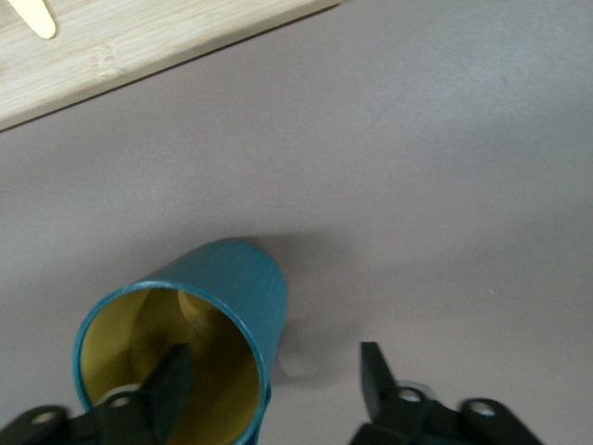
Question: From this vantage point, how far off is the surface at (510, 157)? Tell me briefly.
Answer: Around 20.8 centimeters.

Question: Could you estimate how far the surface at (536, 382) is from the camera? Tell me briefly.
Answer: 22.5 centimeters from the camera.

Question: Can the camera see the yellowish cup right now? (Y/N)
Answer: Y

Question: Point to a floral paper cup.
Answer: I don't see the floral paper cup anywhere in the frame.

